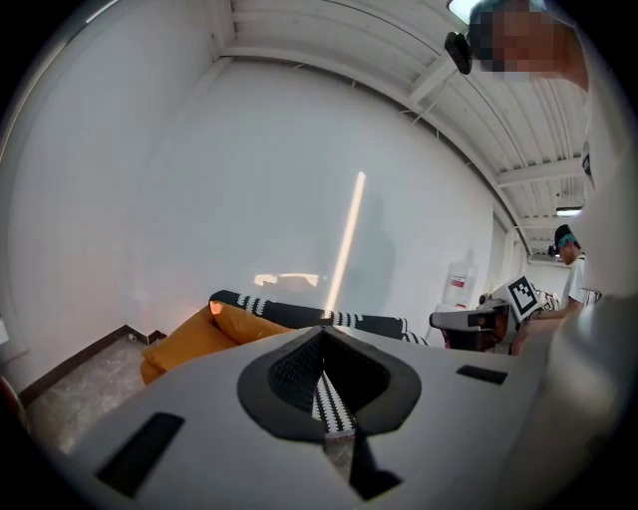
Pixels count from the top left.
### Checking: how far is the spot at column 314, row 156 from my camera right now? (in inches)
37.9 in.

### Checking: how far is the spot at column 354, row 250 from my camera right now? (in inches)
42.1 in.

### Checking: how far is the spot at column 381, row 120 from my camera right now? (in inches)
41.0 in.

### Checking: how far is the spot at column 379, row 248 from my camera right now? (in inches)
43.5 in.

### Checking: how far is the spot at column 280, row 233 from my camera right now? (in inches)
38.1 in.

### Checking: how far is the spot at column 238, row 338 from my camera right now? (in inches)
22.7 in.

